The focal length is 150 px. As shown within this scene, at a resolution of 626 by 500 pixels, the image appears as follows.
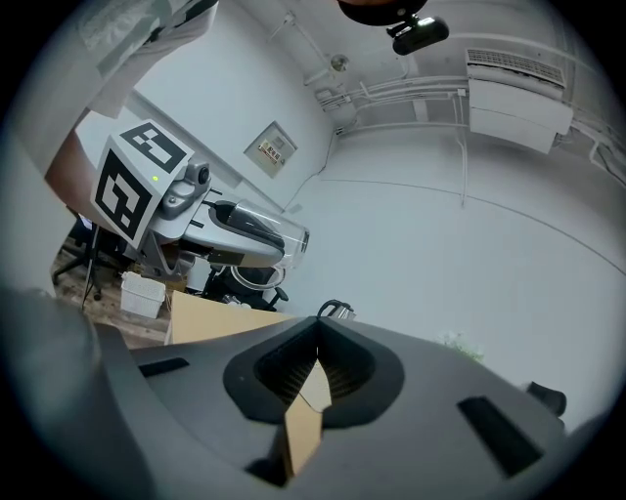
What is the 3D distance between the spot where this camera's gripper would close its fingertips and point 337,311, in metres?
0.75

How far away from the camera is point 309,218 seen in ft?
5.58

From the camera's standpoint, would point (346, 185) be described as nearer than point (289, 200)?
Yes

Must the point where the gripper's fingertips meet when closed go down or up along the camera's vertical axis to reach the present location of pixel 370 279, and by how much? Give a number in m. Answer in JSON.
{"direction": "down", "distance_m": 0.196}

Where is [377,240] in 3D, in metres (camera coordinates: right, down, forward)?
(0.505, -0.043, 1.128)

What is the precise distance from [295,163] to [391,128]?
1318 millimetres

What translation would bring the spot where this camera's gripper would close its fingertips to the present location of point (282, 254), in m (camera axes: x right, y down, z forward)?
(-0.031, -0.043, 0.066)

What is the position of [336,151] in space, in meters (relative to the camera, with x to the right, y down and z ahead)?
(0.342, -1.408, 1.967)

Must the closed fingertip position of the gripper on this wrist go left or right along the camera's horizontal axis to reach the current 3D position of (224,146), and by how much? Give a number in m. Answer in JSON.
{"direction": "left", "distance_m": 0.880}

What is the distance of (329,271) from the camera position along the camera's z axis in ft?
4.14

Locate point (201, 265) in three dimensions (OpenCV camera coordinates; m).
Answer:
(-1.169, 0.198, 1.303)

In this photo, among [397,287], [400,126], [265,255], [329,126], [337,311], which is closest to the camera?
[265,255]

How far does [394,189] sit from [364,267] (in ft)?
2.53

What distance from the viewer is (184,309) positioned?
0.33 meters

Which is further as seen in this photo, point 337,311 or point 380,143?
point 380,143

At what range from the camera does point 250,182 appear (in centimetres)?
147.6

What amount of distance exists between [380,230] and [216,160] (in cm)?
169.5

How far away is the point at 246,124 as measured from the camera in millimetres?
1206

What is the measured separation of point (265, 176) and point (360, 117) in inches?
59.46

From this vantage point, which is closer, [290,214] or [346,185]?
[346,185]

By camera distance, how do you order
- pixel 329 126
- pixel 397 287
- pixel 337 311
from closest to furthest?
pixel 337 311 → pixel 397 287 → pixel 329 126

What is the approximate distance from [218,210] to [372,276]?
3.500 feet

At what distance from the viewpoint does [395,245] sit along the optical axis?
102.4 centimetres

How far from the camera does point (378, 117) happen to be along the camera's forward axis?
1.46 metres

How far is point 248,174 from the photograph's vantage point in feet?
4.70

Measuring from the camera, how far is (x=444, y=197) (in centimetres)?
91.0

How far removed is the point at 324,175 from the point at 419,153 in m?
1.18
